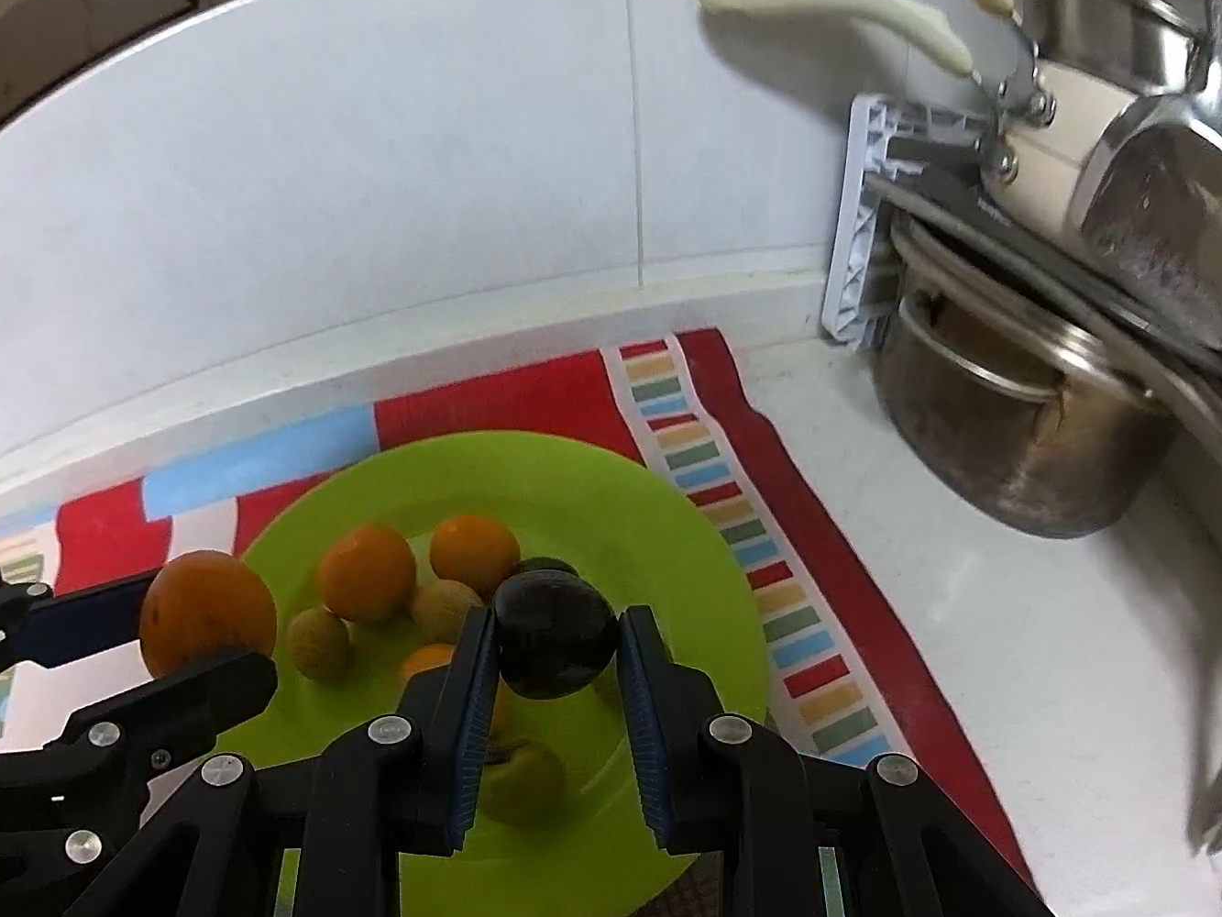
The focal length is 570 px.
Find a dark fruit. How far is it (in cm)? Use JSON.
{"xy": [556, 624], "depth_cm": 11.4}
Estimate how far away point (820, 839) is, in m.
0.063
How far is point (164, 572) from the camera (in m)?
0.118
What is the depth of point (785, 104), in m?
0.242
